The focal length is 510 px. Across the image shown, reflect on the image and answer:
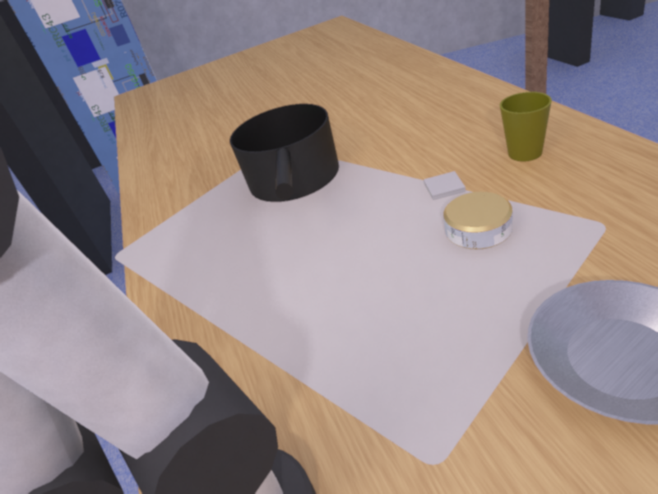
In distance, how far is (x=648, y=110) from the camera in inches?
86.23

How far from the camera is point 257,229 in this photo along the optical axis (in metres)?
0.790

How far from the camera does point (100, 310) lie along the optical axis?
0.246 m

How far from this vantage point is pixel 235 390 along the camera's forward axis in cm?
32.9

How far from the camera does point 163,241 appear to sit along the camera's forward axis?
82.7cm

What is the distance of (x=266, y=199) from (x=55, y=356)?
629mm

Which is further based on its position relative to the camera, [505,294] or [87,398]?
[505,294]

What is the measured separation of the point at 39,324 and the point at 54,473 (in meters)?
0.127

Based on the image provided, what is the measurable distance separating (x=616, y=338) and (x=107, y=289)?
1.497ft

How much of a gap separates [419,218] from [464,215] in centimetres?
8.7

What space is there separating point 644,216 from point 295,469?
0.503 meters

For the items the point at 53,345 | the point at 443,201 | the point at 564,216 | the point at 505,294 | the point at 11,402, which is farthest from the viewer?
the point at 443,201

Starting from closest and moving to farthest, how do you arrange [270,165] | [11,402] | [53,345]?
[53,345]
[11,402]
[270,165]

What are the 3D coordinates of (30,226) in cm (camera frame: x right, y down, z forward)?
(-12.9, -0.9, 21.9)

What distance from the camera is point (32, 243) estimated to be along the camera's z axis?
8.52 inches

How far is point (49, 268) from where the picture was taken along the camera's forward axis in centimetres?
22.3

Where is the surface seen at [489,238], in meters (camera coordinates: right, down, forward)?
(0.197, -0.011, 0.620)

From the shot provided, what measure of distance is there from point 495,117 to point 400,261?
1.306 feet

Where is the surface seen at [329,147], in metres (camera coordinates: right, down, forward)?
(0.001, -0.162, 0.830)

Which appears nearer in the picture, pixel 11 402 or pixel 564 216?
pixel 11 402

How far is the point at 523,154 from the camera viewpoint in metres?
0.756

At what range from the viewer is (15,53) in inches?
83.89

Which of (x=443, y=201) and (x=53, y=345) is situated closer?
(x=53, y=345)
